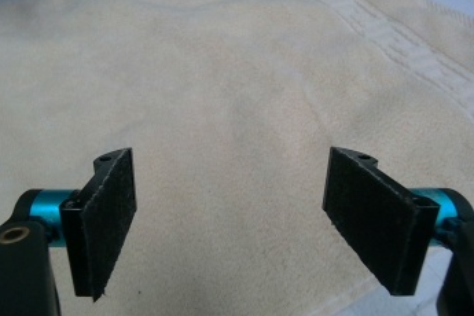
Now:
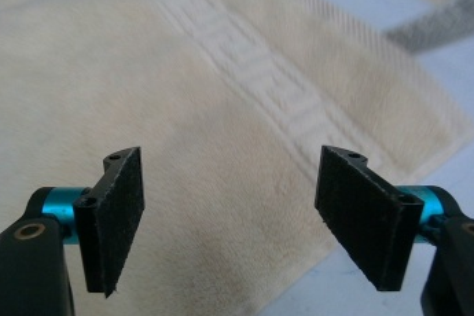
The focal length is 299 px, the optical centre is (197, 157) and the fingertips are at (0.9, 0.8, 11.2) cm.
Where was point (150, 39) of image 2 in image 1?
[331, 34]
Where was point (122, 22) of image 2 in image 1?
[306, 21]
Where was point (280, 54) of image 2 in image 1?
[442, 54]
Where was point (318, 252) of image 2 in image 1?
out of view
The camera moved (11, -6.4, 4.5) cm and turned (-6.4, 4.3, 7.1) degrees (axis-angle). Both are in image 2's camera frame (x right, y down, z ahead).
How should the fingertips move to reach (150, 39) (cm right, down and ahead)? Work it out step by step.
Match in image 1: (331, 34)
Lens distortion: small
With the camera's turn undone = (331, 34) rotated by (6.4, -4.3, -7.1) degrees = (293, -18)
Disparity in x = 293 − 150 = 143 px
Pixels from centre = 293 − 197 = 96 px
Depth = (focal length × move right − pixels from centre × move ahead) ÷ disparity = (299 × 11 − 96 × 4.5) ÷ 143 = (3289 − 432) ÷ 143 = 2857 ÷ 143 = 20.0 cm
Right of the camera = (x − centre x) × depth ÷ focal length = (150 − 197) × 20.0 ÷ 299 = -3.1 cm
Down from the camera = (y − centre y) × depth ÷ focal length = (39 − 157) × 20.0 ÷ 299 = -7.9 cm
Offset = (right, down, depth) − fingertips = (-3.1, -7.9, 20.0) − (0.9, 0.8, 11.2) = (-4.0, -8.7, 8.8) cm
Between the fingers? no
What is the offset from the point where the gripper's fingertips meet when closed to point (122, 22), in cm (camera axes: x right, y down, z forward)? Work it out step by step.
Match in image 1: (306, 21)
Lens distortion: small
With the camera's turn undone = (306, 21) rotated by (6.4, -4.3, -7.1) degrees = (267, -30)
Disparity in x = 267 − 122 = 145 px
Pixels from centre = 267 − 197 = 70 px
Depth = (focal length × move right − pixels from centre × move ahead) ÷ disparity = (299 × 11 − 70 × 4.5) ÷ 145 = (3289 − 315) ÷ 145 = 2974 ÷ 145 = 20.5 cm
Right of the camera = (x − centre x) × depth ÷ focal length = (122 − 197) × 20.5 ÷ 299 = -5.1 cm
Down from the camera = (y − centre y) × depth ÷ focal length = (22 − 157) × 20.5 ÷ 299 = -9.3 cm
Offset = (right, down, depth) − fingertips = (-5.1, -9.3, 20.5) − (0.9, 0.8, 11.2) = (-6.0, -10.1, 9.3) cm
Between the fingers? no
